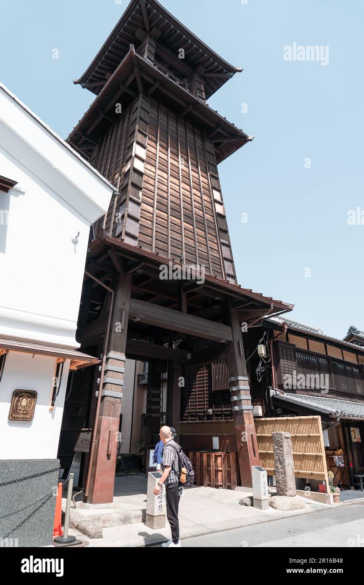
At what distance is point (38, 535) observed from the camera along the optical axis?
562cm

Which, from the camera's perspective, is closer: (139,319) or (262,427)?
(139,319)

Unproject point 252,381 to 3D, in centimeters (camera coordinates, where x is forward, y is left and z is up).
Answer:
(1520, -306, -384)

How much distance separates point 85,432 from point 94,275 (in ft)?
15.3

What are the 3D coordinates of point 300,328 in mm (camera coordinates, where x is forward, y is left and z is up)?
(17562, -5933, -1781)

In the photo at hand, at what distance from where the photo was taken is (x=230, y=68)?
17.0m

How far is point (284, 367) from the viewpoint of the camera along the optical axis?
14820 millimetres

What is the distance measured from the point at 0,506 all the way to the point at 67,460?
5.17 meters

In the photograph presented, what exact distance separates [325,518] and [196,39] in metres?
18.5

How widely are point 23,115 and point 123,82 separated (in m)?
8.20

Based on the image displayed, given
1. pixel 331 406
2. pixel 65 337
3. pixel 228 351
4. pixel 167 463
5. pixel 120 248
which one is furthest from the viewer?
pixel 331 406

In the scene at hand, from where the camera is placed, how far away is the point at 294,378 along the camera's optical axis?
15.1 metres

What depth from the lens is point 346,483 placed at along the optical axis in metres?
14.9

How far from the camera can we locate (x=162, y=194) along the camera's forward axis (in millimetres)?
12586

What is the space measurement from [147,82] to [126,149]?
3.10m

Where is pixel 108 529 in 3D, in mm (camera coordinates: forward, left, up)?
(6727, 1409, -4549)

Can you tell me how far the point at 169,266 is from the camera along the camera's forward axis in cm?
980

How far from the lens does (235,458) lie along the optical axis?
11289 mm

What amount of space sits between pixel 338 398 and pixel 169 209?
1259 centimetres

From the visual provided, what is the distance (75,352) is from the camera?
22.3 feet

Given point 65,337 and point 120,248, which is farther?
point 120,248

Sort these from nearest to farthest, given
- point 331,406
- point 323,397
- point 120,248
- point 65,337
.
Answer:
point 65,337 → point 120,248 → point 331,406 → point 323,397

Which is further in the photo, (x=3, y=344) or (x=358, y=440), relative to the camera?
(x=358, y=440)
